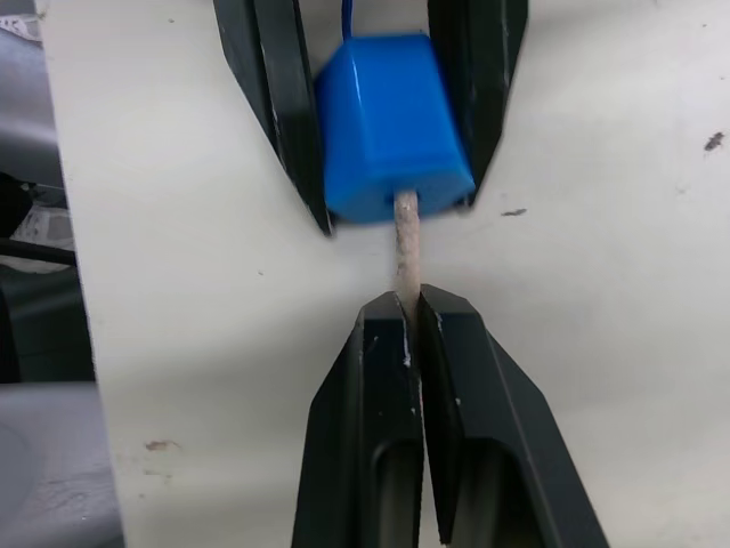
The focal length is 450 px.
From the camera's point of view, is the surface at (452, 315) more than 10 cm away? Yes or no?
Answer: no
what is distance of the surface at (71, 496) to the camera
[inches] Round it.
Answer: I'd estimate 8 in.
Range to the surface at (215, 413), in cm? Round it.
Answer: The depth is 10 cm.
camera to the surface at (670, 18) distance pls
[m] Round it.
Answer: The camera is 0.12 m from the surface at (670, 18).
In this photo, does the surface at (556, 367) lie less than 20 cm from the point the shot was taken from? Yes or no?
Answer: yes
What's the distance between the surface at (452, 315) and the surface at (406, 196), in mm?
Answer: 29 mm
